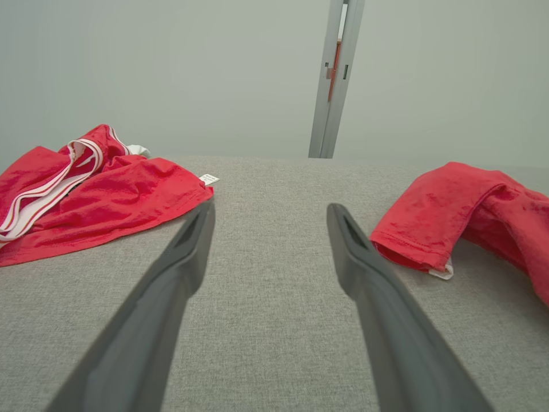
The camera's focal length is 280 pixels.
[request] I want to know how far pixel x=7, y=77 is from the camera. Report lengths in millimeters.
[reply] approximately 639 mm
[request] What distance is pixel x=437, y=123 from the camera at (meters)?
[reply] approximately 0.809 m
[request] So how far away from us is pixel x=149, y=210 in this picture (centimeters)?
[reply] approximately 30.1 cm
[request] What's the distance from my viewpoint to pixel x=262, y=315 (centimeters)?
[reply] approximately 22.3 cm
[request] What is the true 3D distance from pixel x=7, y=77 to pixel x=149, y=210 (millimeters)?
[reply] approximately 717 mm
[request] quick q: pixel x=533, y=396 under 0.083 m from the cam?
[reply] no
